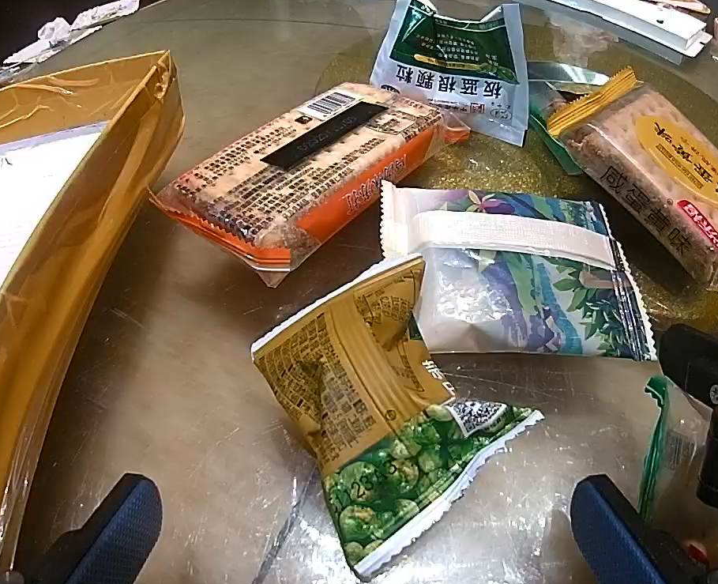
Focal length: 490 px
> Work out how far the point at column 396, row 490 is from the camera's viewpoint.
It's roughly 0.095m from the lens.
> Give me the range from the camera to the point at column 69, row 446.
It's 0.149m away.
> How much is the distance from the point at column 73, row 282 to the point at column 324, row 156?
I get 0.095m.
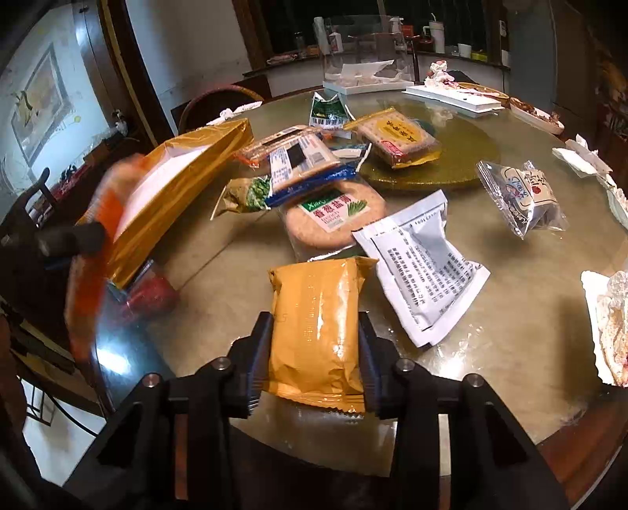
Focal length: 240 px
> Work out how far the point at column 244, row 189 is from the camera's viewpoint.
It's roughly 0.203m from the lens.
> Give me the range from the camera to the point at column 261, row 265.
It's 0.217m away.
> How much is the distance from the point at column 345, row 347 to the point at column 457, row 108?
I get 0.583m.
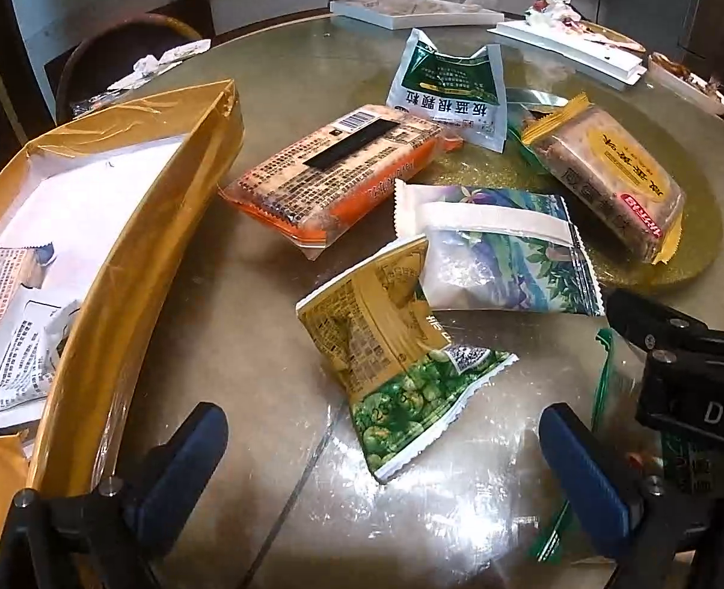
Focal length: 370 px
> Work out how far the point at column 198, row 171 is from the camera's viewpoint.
It's roughly 0.159m from the lens.
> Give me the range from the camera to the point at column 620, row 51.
It's 0.388m away.
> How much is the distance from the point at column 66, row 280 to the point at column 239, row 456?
I get 0.134m.
